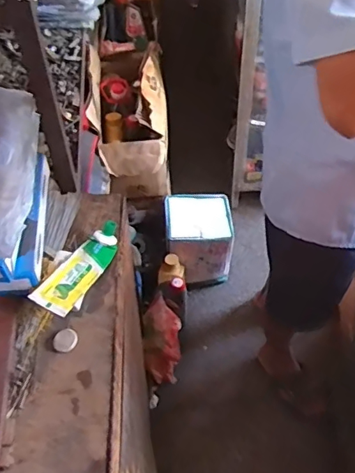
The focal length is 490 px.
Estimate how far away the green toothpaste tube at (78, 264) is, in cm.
73.9
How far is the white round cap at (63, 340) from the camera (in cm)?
70.0
